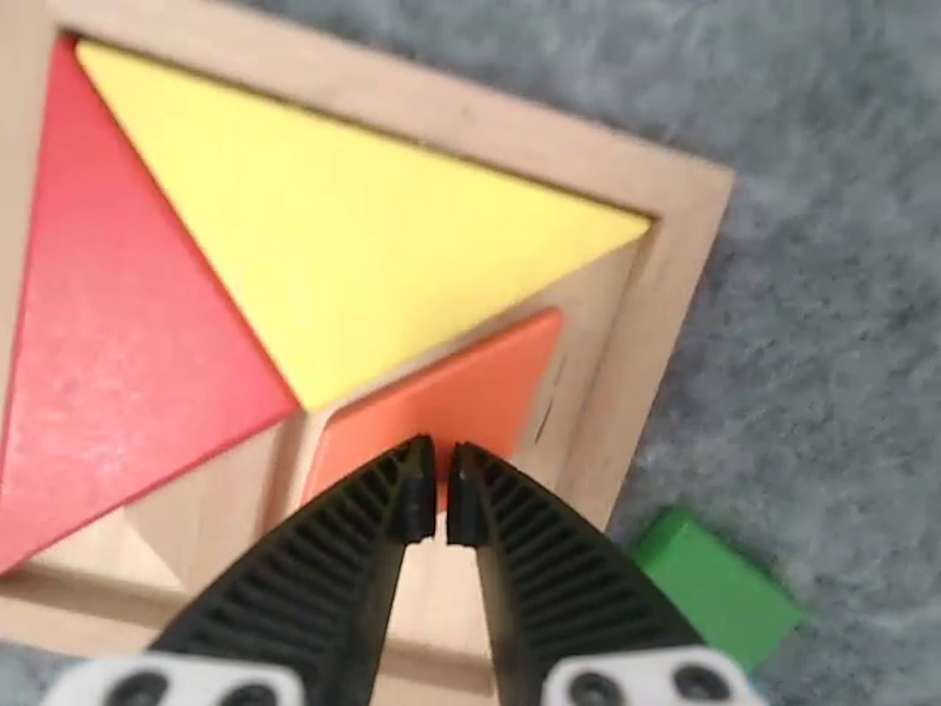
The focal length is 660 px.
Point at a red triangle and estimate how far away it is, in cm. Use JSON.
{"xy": [141, 374], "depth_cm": 11.5}
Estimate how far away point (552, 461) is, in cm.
13.2
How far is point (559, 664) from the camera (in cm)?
7.6
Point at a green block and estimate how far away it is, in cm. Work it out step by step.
Pixel: (737, 606)
Edge pixels: (649, 531), (776, 644)
Size in the image = sqrt((776 - 649)^2 + (644 - 531)^2) = 170 px
Real size ≈ 3.5 cm
Depth = focal length * real size / size in the image = 660 * 3.5 / 170 = 13.6 cm
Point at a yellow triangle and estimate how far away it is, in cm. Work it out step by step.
Pixel: (360, 246)
Edge pixels: (286, 379), (365, 129)
Size in the image = sqrt((365 - 286)^2 + (379 - 129)^2) = 262 px
Real size ≈ 4.4 cm
Depth = focal length * real size / size in the image = 660 * 4.4 / 262 = 11.1 cm
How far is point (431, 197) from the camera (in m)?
0.110
